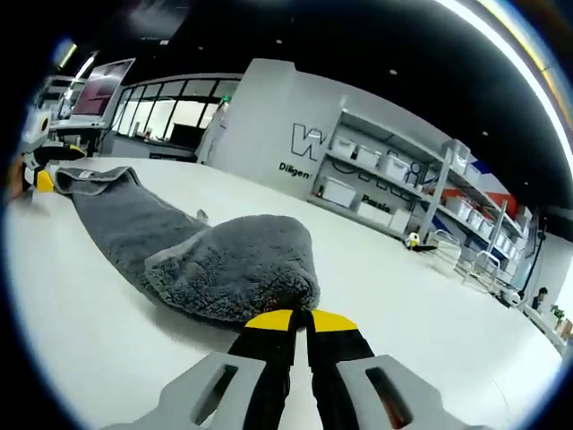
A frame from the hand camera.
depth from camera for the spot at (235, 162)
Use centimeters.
About 264.3 centimeters

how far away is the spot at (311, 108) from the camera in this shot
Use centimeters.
About 247.8 centimeters

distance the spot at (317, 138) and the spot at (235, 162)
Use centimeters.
About 127.3 centimeters

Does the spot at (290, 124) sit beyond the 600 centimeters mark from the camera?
Nope

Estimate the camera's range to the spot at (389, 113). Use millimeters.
About 2336 millimeters

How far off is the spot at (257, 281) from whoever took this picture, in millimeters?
About 118 millimeters

